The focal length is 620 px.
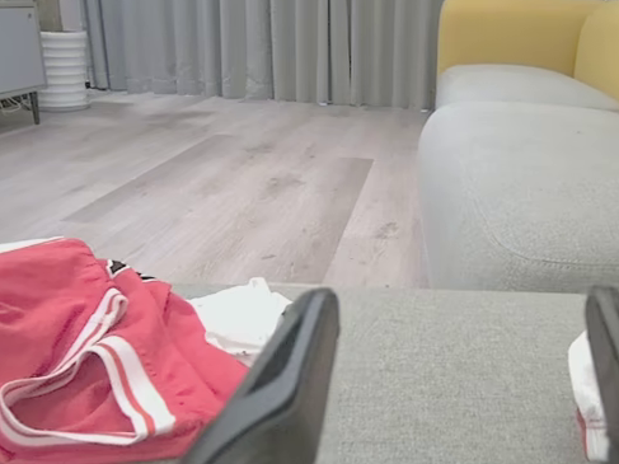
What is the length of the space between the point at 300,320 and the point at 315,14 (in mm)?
3833

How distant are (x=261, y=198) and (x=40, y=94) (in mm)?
1730

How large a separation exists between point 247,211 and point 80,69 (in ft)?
6.060

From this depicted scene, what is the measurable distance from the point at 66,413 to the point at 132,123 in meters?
2.869

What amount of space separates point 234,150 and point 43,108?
3.896ft

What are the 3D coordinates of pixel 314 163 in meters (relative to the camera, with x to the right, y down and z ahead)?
(0.027, -0.259, 2.427)

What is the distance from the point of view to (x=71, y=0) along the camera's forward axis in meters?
3.850

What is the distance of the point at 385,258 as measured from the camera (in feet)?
5.041

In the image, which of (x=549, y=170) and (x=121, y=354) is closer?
(x=121, y=354)

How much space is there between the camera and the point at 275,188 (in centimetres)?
208.5

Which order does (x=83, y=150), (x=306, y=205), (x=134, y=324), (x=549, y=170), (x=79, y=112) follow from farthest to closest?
1. (x=79, y=112)
2. (x=83, y=150)
3. (x=306, y=205)
4. (x=549, y=170)
5. (x=134, y=324)

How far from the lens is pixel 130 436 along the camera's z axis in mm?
288

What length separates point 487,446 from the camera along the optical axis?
27.9 cm

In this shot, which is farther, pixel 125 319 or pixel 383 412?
pixel 125 319

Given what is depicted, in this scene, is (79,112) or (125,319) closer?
(125,319)

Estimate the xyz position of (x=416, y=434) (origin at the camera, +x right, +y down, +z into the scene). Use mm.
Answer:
(51, 98, 293)

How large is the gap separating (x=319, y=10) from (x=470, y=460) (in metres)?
3.705

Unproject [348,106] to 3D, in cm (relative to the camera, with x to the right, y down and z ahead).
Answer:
(24.4, -75.4, 380.4)

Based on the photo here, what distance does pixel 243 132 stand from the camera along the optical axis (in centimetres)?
296.5

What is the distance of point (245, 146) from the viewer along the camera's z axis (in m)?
2.661

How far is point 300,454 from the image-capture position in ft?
0.282

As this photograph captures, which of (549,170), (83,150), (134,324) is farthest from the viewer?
(83,150)

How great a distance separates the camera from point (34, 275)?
1.252 ft
